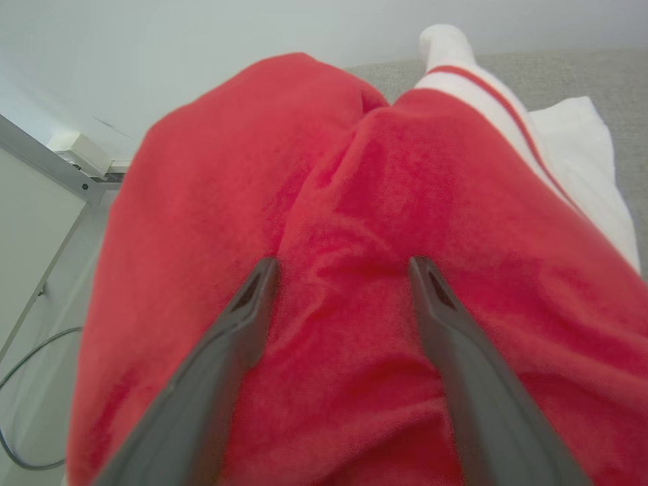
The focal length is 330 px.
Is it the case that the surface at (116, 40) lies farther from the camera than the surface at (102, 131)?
no
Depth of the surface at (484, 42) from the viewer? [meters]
0.341 m, roughly.
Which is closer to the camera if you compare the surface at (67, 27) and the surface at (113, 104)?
Going with the surface at (67, 27).
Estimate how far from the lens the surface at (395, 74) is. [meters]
Somewhere near 0.258 m.
